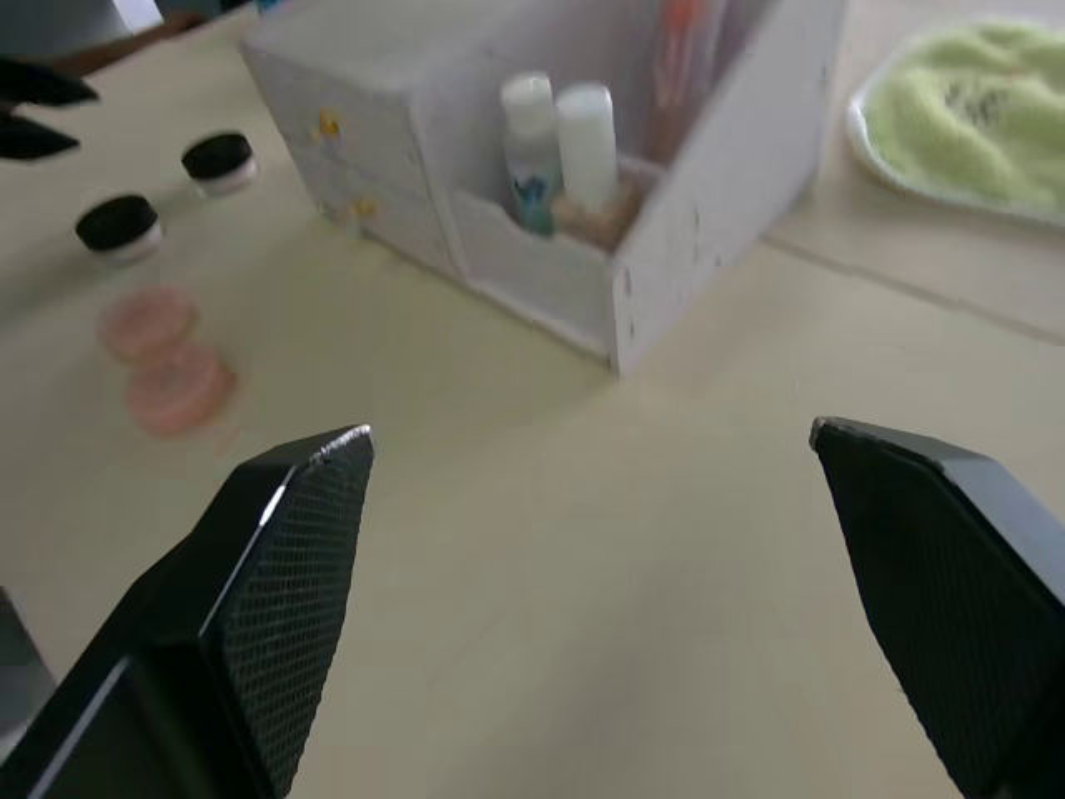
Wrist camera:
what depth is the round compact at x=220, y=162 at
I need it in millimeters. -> 498
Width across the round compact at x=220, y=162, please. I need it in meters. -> 0.049
